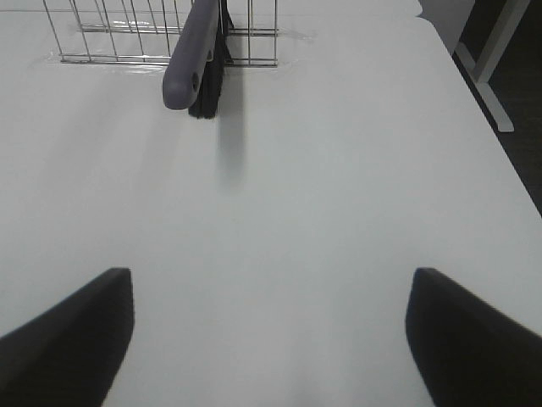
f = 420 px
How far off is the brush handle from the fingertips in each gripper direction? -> left: 2 inches, then up: 2 inches, then forward: 12 inches
